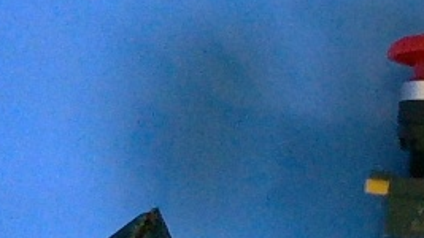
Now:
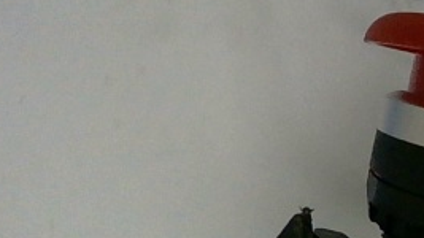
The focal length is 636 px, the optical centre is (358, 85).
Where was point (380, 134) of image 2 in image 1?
on the gripper
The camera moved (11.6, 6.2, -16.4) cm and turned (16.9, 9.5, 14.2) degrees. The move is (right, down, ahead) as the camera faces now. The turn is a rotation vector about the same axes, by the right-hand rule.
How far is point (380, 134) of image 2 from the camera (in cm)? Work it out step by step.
In image 1: it moves with the camera, so can't triangulate
Depth by eye ≈ 9.0 cm
